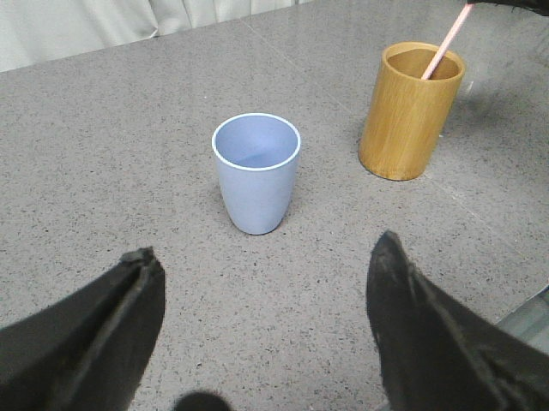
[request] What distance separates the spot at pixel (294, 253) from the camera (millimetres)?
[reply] 414
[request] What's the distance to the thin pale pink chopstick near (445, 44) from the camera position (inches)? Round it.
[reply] 17
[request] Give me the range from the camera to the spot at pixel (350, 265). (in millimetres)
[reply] 406
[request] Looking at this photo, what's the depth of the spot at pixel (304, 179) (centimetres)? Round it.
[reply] 49
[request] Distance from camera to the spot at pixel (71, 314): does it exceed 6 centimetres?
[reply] Yep
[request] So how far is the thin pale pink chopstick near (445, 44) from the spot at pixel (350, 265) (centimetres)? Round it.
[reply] 24
